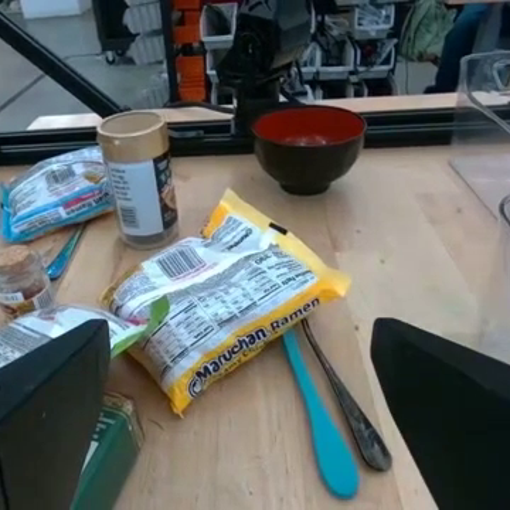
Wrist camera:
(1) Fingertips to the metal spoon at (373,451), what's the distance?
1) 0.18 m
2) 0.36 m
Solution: 1
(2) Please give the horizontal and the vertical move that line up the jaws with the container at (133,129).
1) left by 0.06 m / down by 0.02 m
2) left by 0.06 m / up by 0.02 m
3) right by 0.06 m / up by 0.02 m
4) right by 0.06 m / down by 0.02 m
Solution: 2
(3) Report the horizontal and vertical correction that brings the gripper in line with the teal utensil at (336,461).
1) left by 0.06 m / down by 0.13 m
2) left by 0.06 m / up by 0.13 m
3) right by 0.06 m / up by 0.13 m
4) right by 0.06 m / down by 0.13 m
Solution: 4
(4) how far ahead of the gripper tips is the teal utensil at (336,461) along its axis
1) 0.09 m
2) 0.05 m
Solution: 1
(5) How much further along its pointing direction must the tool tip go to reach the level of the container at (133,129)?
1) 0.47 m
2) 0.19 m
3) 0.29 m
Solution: 3
